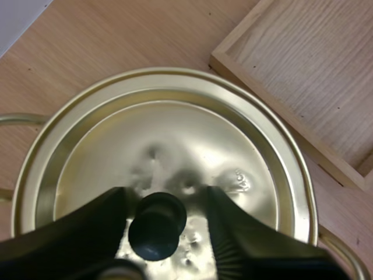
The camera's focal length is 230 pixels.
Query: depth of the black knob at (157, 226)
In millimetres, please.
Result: 104 mm.
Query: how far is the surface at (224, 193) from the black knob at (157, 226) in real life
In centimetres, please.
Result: 3.7 cm.
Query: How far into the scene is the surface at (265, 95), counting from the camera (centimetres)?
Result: 17.7 cm.
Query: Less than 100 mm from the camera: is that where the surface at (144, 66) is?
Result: No.
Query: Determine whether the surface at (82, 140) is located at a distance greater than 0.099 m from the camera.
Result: Yes.
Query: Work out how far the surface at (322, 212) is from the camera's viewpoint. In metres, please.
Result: 0.196 m.
